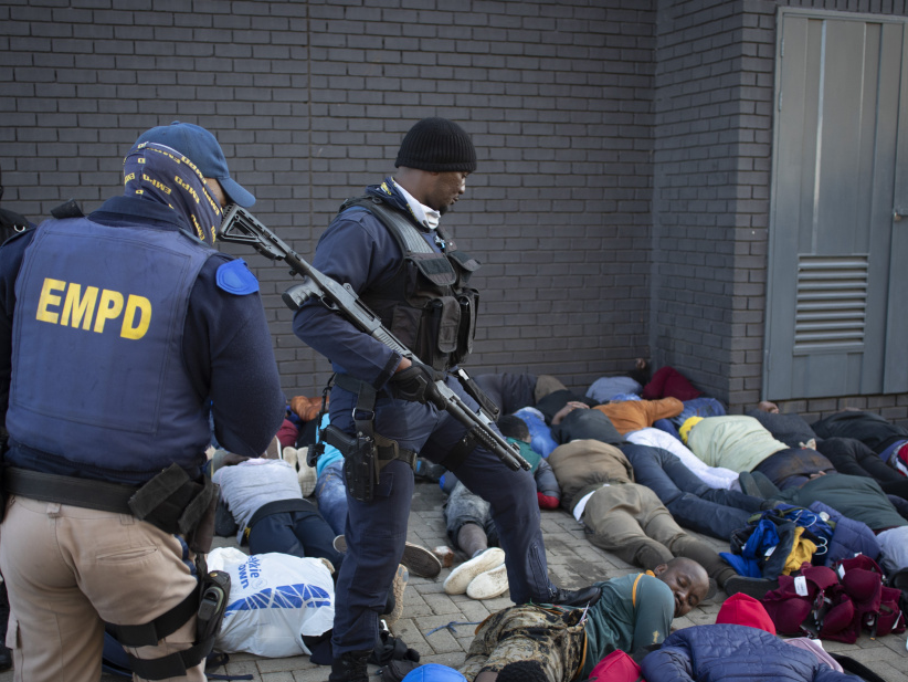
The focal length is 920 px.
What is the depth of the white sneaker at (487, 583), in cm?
466.8
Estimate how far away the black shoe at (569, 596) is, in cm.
396.9
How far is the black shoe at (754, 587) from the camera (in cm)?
452.3
